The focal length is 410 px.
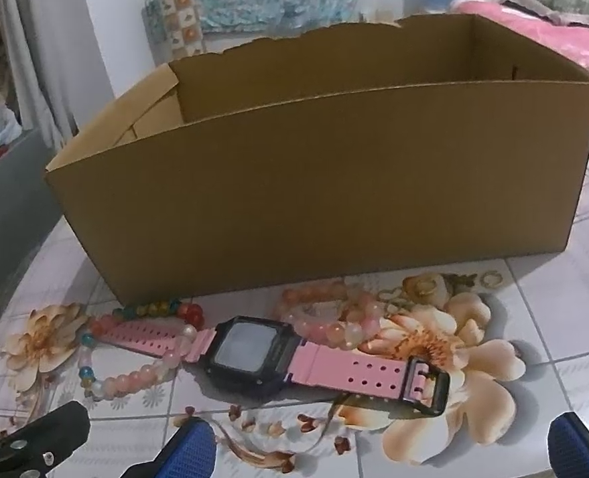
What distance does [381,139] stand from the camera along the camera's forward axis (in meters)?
0.182

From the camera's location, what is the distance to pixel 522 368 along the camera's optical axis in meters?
0.165

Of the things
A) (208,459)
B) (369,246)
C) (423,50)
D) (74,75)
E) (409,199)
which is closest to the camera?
(208,459)

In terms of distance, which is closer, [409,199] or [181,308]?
[409,199]

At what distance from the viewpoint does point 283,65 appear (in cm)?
36.7

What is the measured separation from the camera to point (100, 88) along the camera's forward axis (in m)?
1.685

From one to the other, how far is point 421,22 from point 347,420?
1.101ft

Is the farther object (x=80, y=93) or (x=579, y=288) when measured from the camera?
(x=80, y=93)

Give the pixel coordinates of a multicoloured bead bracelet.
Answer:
[132,384]

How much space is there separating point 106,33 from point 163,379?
6.279 ft

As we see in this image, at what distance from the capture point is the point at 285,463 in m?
0.161

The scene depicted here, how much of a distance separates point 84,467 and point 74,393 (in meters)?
0.055

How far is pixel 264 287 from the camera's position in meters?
0.252

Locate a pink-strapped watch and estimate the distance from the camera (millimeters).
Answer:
(252, 354), 195 millimeters

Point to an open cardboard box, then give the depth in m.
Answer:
(333, 183), 0.199 m

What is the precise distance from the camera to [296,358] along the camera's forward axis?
0.191 meters

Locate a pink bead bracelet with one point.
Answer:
(330,314)

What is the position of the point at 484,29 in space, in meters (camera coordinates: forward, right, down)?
(0.291, 0.147, -0.185)

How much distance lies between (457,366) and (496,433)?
3.9cm

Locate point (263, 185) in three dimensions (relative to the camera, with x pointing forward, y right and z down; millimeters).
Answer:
(203, -16, -26)

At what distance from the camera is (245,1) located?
75.29 inches
